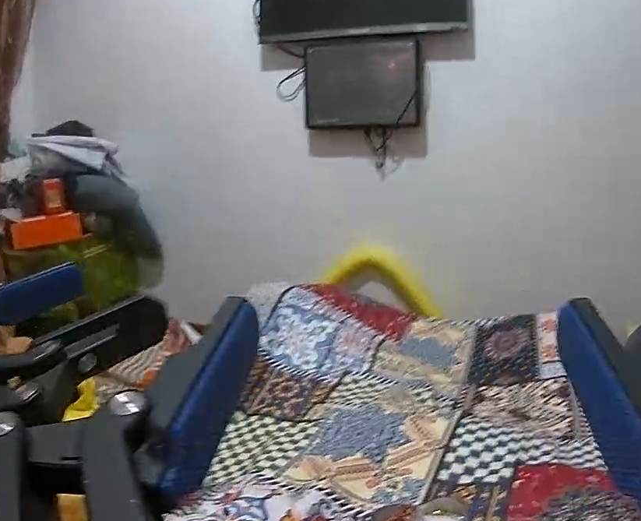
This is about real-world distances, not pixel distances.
Question: Tell me how far it is between the spot at [434, 266] and the spot at [51, 231].
Answer: 4.6 feet.

Question: Checking: how far is the spot at [231, 263] from the spot at [457, 299]?
Answer: 2.9 feet.

Question: Of the two, the spot at [230, 434] and the spot at [494, 461], which is closest to the camera?
Answer: The spot at [494, 461].

Question: between the spot at [311, 56] and the spot at [231, 263] which is further from camera
Answer: The spot at [231, 263].

Question: Looking at this photo, what's the depth of the spot at [434, 266]?
Answer: 5.4 feet.

Question: What is the Euclidean distance between the spot at [494, 461] and the spot at [311, 56]?
Answer: 4.5 feet.

Question: What's the distance to the spot at [51, 231] from the camera position?
Answer: 5.1 feet.

